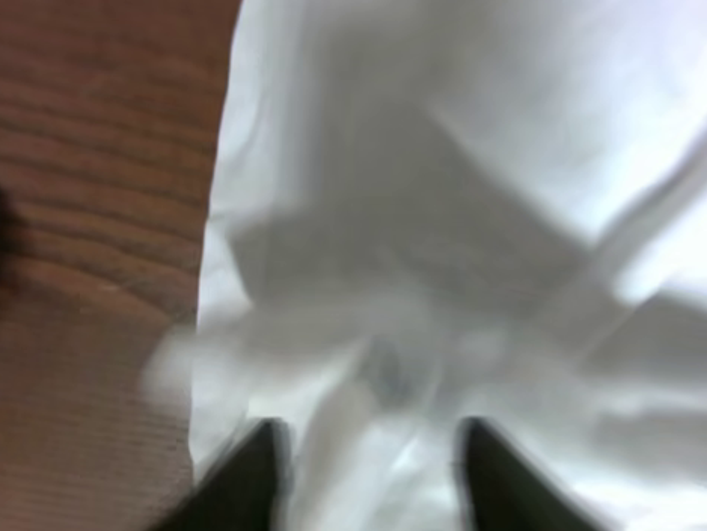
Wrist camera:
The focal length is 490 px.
Query: Tell me the distance from the viewpoint to the surface at column 0, row 248.
Result: about 18.1 centimeters
Query: I need to know: is the surface at column 647, row 24 over 40 centimeters from the camera?
Result: no
Query: What's the camera depth reading for the surface at column 412, row 344?
Result: about 18.6 centimeters
Query: How far into the scene is the surface at column 234, row 359, counting from the camera?
Result: about 18.7 centimeters
